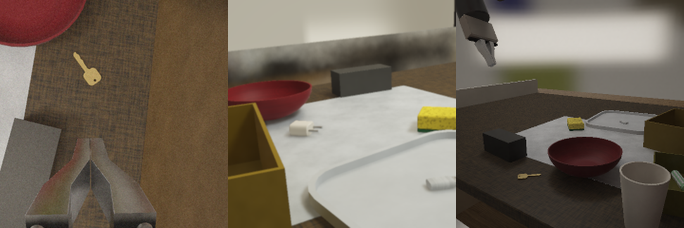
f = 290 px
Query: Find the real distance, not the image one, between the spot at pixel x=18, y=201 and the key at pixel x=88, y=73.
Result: Around 0.200 m.
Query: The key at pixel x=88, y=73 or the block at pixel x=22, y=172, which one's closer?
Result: The block.
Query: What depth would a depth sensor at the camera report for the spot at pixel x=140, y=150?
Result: Around 0.436 m.
